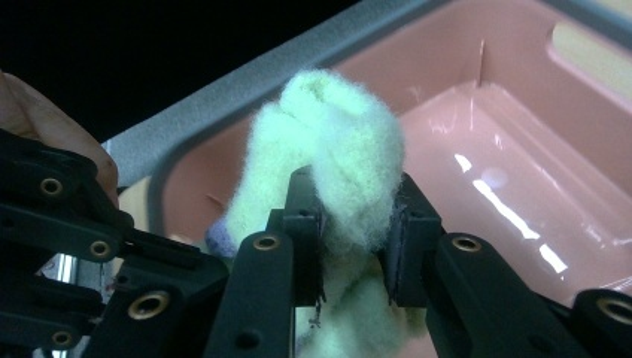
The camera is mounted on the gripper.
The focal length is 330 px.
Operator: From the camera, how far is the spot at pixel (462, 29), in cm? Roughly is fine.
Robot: 22 centimetres
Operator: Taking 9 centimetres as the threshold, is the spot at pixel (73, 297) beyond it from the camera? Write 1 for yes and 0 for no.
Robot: 1
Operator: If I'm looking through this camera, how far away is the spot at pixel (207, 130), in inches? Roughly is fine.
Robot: 9 inches
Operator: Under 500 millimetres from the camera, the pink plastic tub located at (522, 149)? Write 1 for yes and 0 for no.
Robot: 1
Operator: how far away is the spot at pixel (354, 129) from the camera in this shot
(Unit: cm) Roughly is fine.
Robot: 8 centimetres
